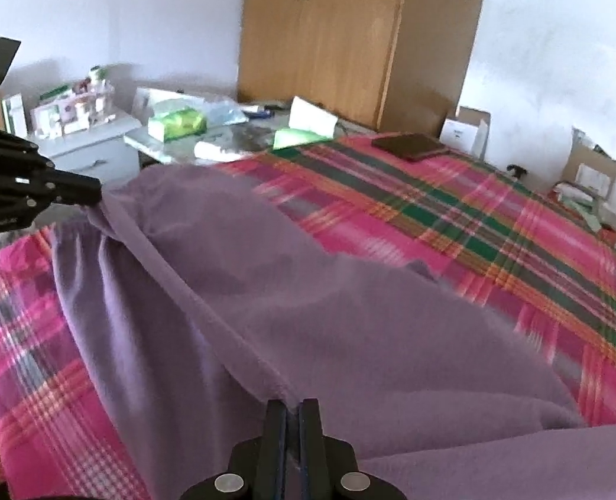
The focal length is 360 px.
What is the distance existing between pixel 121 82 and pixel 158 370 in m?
1.479

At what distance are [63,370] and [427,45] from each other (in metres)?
1.345

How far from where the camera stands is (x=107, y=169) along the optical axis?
37.45 inches

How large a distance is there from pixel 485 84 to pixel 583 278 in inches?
50.53

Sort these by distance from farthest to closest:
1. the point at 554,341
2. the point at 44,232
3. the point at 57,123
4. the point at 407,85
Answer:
the point at 407,85
the point at 57,123
the point at 44,232
the point at 554,341

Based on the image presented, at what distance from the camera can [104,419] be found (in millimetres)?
165

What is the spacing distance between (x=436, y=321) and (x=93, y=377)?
0.737 feet

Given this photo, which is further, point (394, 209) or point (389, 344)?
point (394, 209)

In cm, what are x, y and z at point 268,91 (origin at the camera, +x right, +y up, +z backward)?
(-16.6, 70.2, -148.6)

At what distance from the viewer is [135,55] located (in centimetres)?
122.6

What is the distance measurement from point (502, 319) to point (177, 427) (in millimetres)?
259

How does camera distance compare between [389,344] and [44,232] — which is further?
[44,232]

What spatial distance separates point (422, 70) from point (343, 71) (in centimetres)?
28.4

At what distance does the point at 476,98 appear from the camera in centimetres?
137.3

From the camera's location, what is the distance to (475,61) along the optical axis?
130.7cm

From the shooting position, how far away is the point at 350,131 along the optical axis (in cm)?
102.5

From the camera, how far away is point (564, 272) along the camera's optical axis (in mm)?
358

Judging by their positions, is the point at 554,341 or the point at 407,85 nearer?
the point at 554,341

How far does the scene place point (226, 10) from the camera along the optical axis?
4.493 feet

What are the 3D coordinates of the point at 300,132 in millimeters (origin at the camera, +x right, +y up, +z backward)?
(-16, 262, -782)

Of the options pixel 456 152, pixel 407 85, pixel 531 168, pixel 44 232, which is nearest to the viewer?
pixel 44 232

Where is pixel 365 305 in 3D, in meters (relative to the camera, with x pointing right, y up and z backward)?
(0.037, -0.035, -0.231)

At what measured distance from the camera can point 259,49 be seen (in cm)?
142.6
